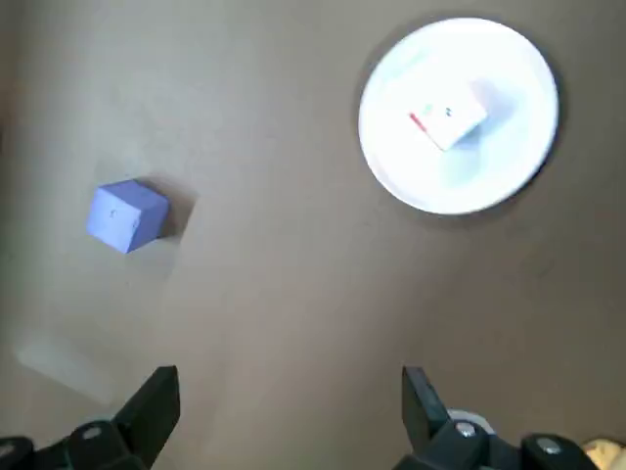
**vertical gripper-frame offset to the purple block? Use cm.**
Offset is 4.7 centimetres up.

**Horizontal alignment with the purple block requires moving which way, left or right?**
Left for the purple block.

